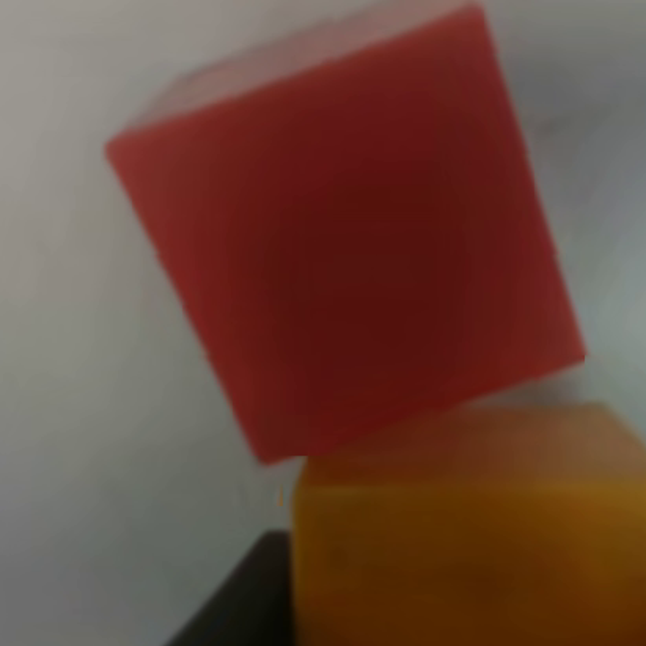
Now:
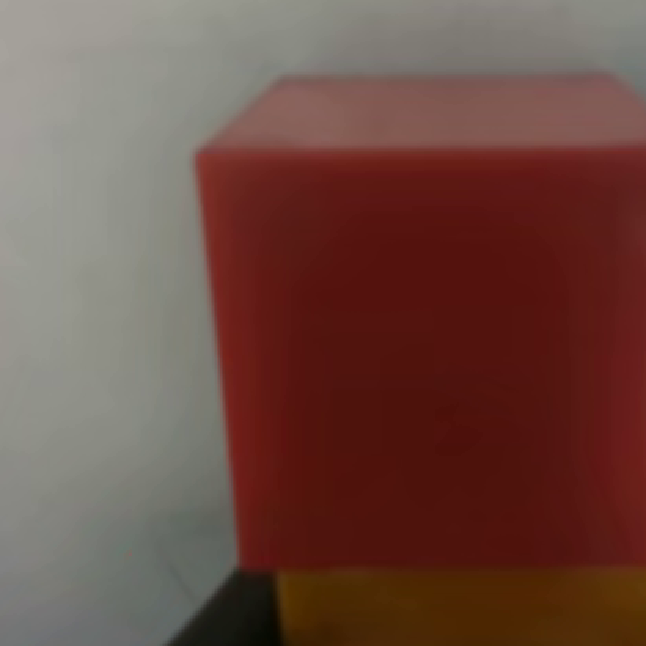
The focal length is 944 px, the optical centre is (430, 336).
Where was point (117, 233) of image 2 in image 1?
[57, 195]
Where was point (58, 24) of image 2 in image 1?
[5, 13]
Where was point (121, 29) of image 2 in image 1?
[60, 18]
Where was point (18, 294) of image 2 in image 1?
out of view
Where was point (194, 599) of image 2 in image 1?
[129, 518]
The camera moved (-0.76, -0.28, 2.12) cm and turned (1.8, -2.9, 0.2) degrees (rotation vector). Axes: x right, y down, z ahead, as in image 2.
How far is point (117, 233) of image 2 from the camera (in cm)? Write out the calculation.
In image 1: (57, 195)
Lens distortion: small
With the camera's turn undone = (57, 195) rotated by (-1.8, 2.9, -0.2) degrees = (112, 229)
Shift in x = 112 - 117 = -5 px, too small to triangulate
Depth by eye ~ 11.8 cm
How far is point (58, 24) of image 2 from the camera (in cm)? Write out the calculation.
In image 1: (5, 13)
Lens distortion: small
With the camera's turn undone = (5, 13) rotated by (-1.8, 2.9, -0.2) degrees = (64, 54)
Shift in y = 54 - 24 = 30 px
Pixels from centre = 54 - 336 = -282 px
Depth = (focal length * move down - pixels from centre * move ahead) / shift = (944 * (-0.28) - (-282) * 2.12) / 30 = (-264.32 - (-597.84)) / 30 = 333.52 / 30 = 11.1 cm
